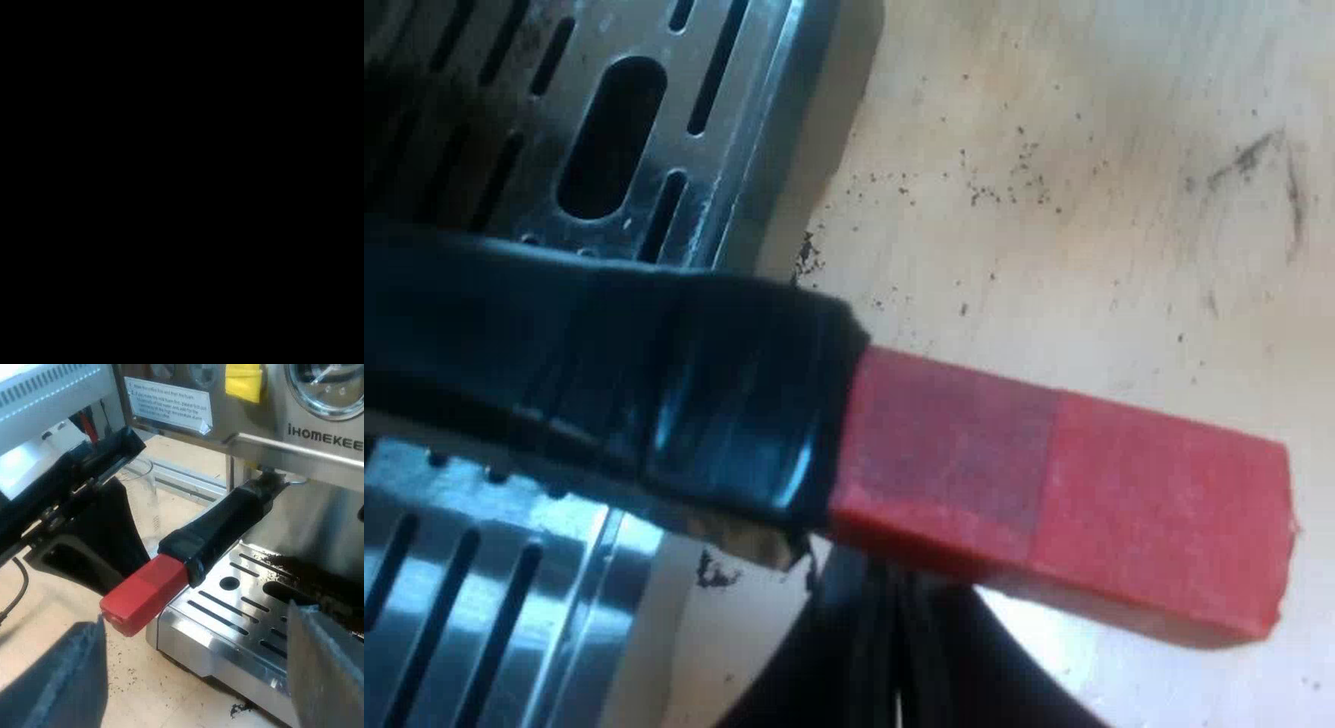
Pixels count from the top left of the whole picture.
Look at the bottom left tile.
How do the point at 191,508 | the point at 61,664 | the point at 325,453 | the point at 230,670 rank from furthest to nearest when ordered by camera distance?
1. the point at 191,508
2. the point at 230,670
3. the point at 325,453
4. the point at 61,664

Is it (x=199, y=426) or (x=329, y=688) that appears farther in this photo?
(x=199, y=426)

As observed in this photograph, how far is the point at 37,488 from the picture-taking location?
0.761 feet

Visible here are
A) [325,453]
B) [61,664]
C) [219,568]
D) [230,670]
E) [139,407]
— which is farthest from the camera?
[219,568]

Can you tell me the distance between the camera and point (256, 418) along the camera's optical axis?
25.4 centimetres

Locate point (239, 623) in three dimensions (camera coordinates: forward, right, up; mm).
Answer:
(396, 49, -67)

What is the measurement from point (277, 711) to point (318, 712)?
0.897ft

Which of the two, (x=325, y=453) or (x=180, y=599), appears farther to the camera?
(x=180, y=599)

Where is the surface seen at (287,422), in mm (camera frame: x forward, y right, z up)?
(243, 55, 64)

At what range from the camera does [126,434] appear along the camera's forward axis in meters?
0.294

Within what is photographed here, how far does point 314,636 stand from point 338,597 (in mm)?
320

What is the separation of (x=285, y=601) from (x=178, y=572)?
191 millimetres

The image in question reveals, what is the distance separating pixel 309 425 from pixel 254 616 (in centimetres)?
20.4

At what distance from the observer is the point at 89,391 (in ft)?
0.793

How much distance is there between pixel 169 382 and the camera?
28.0 centimetres

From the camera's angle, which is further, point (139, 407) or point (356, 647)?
point (139, 407)

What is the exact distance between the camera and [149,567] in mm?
254

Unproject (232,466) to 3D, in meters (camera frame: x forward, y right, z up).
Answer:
(0.430, 0.047, 0.073)

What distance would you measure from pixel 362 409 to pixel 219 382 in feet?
0.263

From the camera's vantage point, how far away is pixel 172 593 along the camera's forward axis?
0.817 ft

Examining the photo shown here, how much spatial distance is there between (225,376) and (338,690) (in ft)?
0.641

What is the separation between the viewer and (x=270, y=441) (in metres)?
0.256

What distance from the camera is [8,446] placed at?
0.227 m
